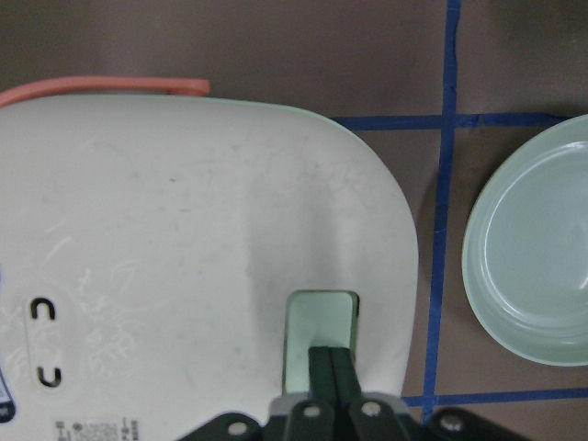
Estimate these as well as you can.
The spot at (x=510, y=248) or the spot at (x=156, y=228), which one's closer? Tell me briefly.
That would be the spot at (x=156, y=228).

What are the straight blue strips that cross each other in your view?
They look like strips of blue tape stuck to the brown surface.

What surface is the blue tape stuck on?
A brown surface

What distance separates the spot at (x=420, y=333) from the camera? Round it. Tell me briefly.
Looks like 35 centimetres.

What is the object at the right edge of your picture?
It is a round, pale green dish, like a plate or shallow bowl.

